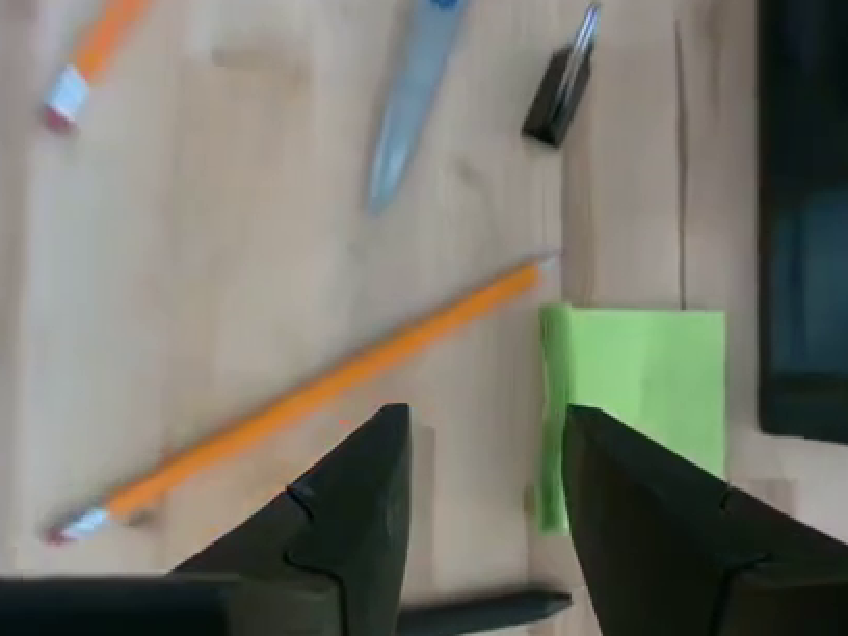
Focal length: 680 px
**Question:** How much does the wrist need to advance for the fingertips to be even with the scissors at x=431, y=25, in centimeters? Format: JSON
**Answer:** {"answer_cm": 15.8}

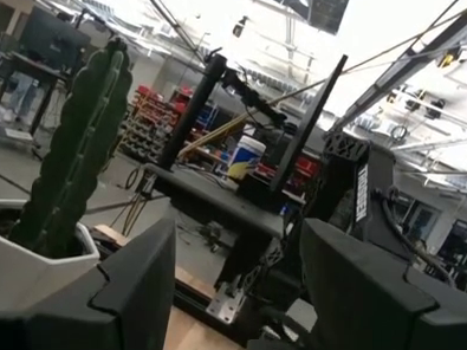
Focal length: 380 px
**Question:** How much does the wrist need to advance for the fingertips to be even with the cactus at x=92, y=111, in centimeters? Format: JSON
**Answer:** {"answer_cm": 29.0}

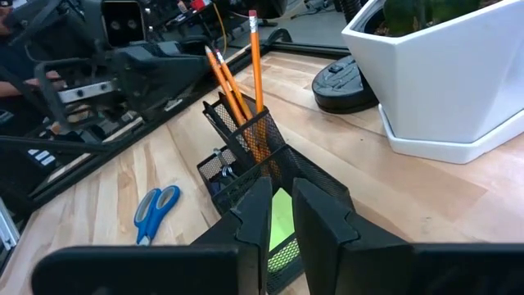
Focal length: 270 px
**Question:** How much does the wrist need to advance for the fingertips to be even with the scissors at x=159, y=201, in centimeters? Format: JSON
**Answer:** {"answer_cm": 25.6}

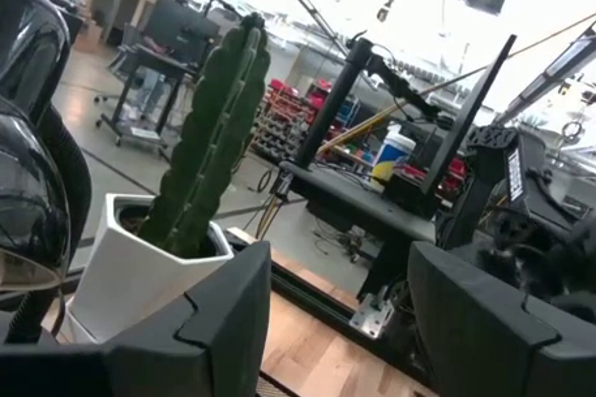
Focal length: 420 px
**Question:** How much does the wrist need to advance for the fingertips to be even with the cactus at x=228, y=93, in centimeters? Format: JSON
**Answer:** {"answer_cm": 29.4}

